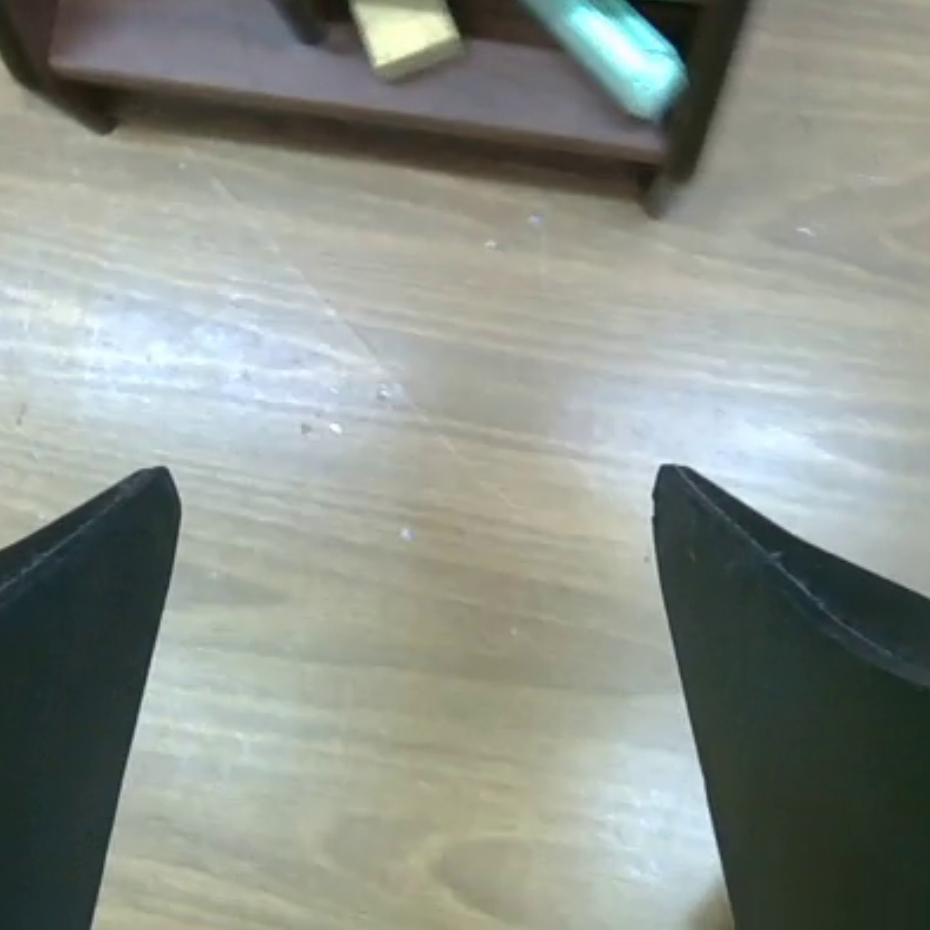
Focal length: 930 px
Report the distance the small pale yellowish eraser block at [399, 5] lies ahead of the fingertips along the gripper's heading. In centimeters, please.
13.7 centimeters
